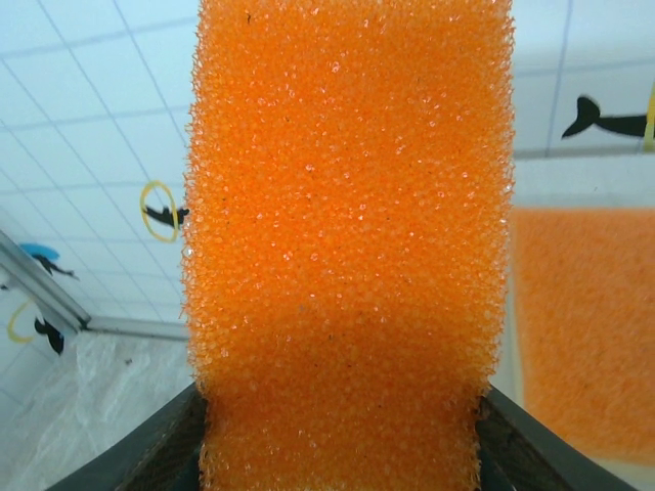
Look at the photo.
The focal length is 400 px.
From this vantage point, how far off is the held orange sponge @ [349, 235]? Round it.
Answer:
3 in from the camera.
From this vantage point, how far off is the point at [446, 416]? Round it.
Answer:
3 in from the camera.
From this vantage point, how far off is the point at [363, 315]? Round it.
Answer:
3 in from the camera.
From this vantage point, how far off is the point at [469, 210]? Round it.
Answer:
3 in from the camera.
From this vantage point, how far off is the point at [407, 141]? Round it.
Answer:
3 in from the camera.
